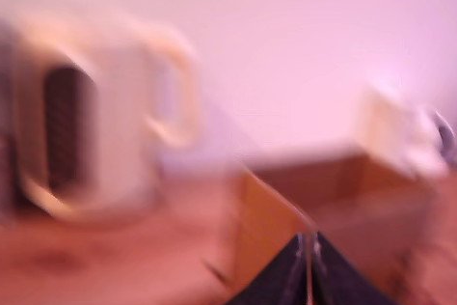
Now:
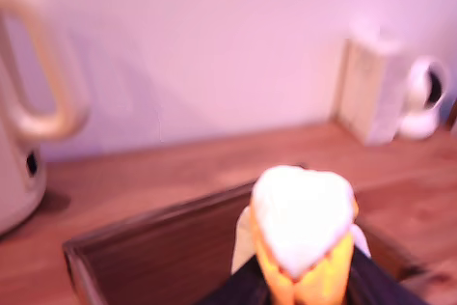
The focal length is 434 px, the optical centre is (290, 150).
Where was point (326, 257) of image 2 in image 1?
moved
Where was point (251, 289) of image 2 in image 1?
on the gripper
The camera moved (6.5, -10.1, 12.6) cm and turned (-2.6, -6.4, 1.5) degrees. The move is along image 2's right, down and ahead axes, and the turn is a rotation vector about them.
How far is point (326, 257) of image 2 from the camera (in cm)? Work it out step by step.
In image 1: it moved, so can't triangulate
Depth by eye ≈ 9.2 cm
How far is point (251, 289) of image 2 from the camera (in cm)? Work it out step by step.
In image 1: it moves with the camera, so can't triangulate
Depth by eye ≈ 9.3 cm
